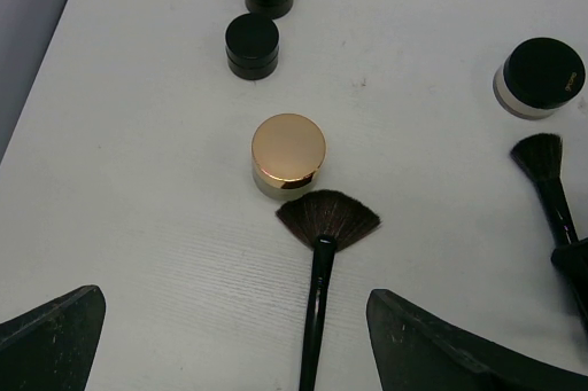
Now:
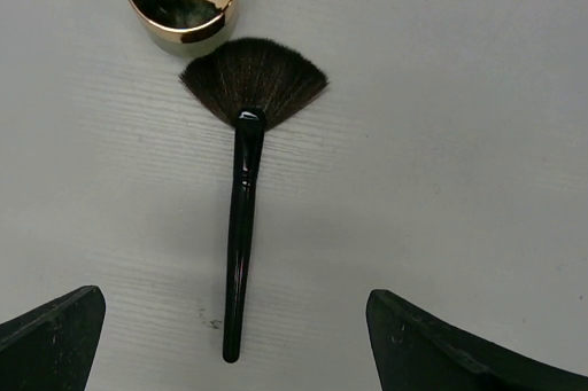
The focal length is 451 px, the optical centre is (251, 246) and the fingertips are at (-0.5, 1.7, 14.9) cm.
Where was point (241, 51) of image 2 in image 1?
[321, 197]
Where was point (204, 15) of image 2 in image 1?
[301, 172]
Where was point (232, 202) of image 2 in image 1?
[308, 302]
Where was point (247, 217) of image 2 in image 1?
[319, 314]
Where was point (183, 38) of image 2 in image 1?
[285, 186]
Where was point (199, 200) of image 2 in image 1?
[283, 300]
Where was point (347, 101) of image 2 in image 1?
[394, 235]
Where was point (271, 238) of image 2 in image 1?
[339, 333]
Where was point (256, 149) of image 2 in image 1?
[328, 263]
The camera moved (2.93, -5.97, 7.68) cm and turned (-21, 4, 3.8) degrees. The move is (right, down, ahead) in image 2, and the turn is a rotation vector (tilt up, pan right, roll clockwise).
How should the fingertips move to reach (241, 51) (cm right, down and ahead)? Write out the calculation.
In image 1: (321, 197)
Lens distortion: small
With the camera's turn undone = (321, 197) rotated by (21, -4, -3.8) degrees = (285, 11)
Disparity in x = 285 − 241 = 44 px
Pixels from centre = 285 − 251 = 34 px
Depth = (focal length × move right − pixels from centre × move ahead) / disparity = (451 × 2.93 − 34 × 7.68) / 44 = (1321.43 − 261.12) / 44 = 1060.31 / 44 = 24.1 cm
Right of the camera = (x − centre x) × depth / focal length = (241 − 251) × 24.1 / 451 = -0.5 cm
Down from the camera = (y − centre y) × depth / focal length = (51 − 246) × 24.1 / 451 = -10.4 cm
From the fingertips = (right, down, depth) − fingertips = (-0.5, -10.4, 24.1) − (-0.5, 1.7, 14.9) = (0.0, -12.1, 9.2) cm
Between the fingers? no
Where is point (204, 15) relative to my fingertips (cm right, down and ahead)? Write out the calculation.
In image 1: (301, 172)
Lens distortion: small
With the camera's turn undone = (301, 172) rotated by (21, -4, -3.8) degrees = (262, -19)
Disparity in x = 262 − 204 = 58 px
Pixels from centre = 262 − 251 = 11 px
Depth = (focal length × move right − pixels from centre × move ahead) / disparity = (451 × 2.93 − 11 × 7.68) / 58 = (1321.43 − 84.48) / 58 = 1236.95 / 58 = 21.3 cm
Right of the camera = (x − centre x) × depth / focal length = (204 − 251) × 21.3 / 451 = -2.2 cm
Down from the camera = (y − centre y) × depth / focal length = (15 − 246) × 21.3 / 451 = -10.9 cm
From the fingertips = (right, down, depth) − fingertips = (-2.2, -10.9, 21.3) − (-0.5, 1.7, 14.9) = (-1.7, -12.6, 6.4) cm
Between the fingers? no
